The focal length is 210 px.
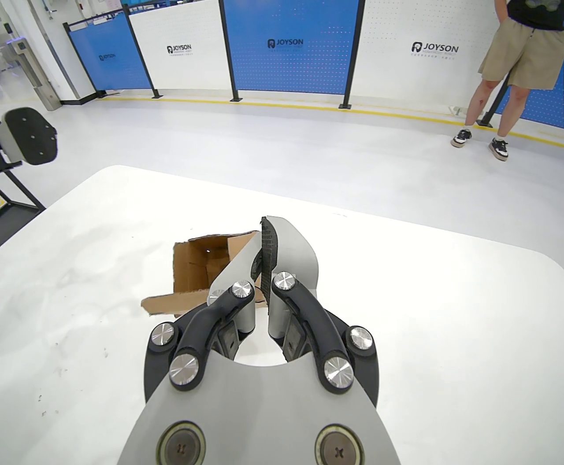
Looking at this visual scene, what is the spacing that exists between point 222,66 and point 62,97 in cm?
285.8

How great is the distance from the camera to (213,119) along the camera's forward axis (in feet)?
7.934

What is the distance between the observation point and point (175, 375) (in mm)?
57

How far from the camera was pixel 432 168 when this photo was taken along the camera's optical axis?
151.3cm

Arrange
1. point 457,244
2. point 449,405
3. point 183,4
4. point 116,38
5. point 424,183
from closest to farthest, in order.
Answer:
point 449,405 → point 457,244 → point 424,183 → point 183,4 → point 116,38

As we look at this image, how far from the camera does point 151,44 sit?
2.581 meters

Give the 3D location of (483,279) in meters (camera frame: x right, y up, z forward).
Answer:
(0.317, -0.068, 0.274)

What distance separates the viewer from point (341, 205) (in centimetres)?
134.9

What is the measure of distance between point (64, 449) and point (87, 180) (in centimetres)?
55.3

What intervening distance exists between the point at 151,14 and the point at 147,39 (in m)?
0.310

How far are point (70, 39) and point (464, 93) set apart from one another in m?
5.095

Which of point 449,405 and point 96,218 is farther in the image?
point 96,218

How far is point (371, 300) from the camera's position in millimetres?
277

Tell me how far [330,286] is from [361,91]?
8.699 ft

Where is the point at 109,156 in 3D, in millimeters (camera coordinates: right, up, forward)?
(-1515, 741, 2066)

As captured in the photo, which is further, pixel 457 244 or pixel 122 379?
pixel 457 244

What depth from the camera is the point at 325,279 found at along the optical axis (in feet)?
0.996

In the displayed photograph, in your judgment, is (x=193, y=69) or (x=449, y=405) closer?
(x=449, y=405)

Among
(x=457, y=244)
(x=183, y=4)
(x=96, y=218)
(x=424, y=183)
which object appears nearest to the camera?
(x=457, y=244)

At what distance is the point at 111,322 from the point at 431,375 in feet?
1.331

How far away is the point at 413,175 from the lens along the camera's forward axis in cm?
147.5

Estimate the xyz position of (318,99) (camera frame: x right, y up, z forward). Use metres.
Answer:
(0.651, 1.571, 2.418)

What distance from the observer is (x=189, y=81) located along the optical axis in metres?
2.803
